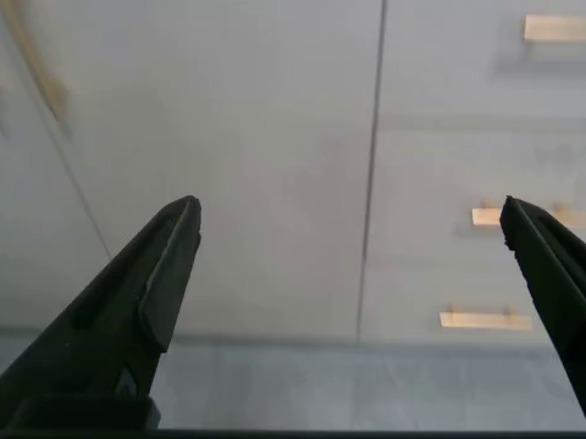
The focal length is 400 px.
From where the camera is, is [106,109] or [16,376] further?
[106,109]

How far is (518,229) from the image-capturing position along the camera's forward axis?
0.348ft

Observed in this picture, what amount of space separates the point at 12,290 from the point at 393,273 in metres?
0.690

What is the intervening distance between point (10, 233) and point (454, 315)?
29.67 inches

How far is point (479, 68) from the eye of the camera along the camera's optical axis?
42.5 cm

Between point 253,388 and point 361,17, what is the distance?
2.163 ft

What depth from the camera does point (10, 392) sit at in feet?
0.224

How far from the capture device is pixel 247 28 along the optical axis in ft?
1.395

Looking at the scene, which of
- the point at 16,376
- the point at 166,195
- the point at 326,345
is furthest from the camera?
the point at 326,345

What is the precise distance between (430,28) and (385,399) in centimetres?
62.3

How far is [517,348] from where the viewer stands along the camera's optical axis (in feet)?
2.500

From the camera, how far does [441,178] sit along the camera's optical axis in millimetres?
524

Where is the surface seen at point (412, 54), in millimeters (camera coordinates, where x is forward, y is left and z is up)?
(424, -131, 182)

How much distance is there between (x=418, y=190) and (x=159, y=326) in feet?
1.629

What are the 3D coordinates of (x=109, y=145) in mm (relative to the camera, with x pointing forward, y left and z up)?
(536, 237, 96)

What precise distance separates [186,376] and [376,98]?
25.18 inches

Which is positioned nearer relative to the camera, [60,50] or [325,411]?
[60,50]

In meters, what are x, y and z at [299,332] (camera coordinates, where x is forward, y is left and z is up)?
(0.797, -0.016, -0.226)

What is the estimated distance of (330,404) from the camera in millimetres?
727

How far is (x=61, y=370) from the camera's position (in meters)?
0.072

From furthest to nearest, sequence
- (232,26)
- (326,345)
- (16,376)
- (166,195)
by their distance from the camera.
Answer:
(326,345) → (166,195) → (232,26) → (16,376)

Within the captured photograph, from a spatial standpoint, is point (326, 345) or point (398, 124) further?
point (326, 345)

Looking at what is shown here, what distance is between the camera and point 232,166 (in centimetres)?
54.2
